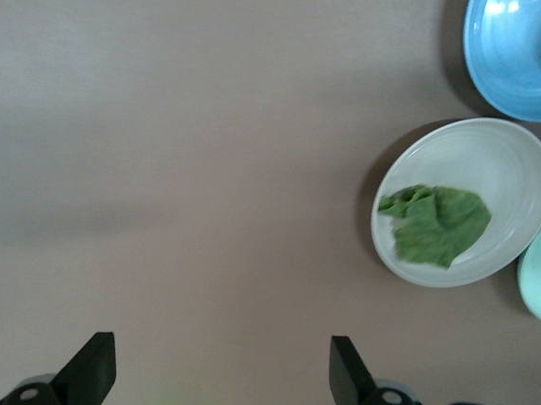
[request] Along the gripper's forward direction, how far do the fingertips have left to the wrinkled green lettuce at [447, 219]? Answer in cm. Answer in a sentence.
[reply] Only counting the approach direction, the wrinkled green lettuce at [447, 219] is forward of the fingertip plane by 25.1 centimeters.
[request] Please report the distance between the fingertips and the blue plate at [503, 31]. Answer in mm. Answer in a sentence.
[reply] The straight-line distance between the gripper tips and the blue plate at [503, 31] is 393 millimeters.
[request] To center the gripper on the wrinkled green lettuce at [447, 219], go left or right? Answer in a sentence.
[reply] To grasp the wrinkled green lettuce at [447, 219], the jaws have to slide right.
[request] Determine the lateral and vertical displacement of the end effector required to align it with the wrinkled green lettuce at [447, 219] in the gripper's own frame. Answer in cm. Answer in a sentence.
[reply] Move the gripper 23.7 centimeters to the right and 3.5 centimeters up.
